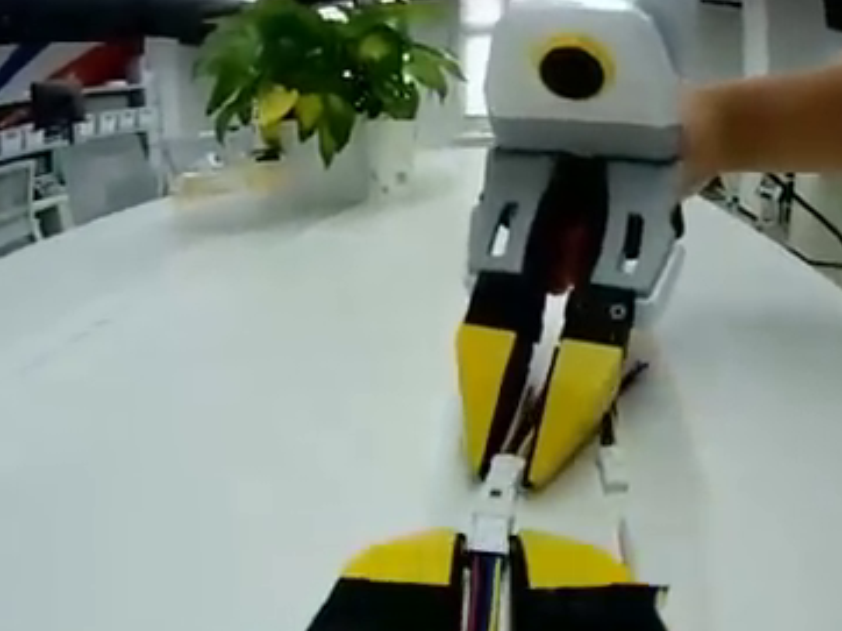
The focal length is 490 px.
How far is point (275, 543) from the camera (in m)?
0.126
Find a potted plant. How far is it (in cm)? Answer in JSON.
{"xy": [296, 73], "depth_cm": 52.1}
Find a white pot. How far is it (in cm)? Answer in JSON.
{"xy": [394, 138], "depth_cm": 63.1}
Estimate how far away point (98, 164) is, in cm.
169.5
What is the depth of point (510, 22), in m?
0.158
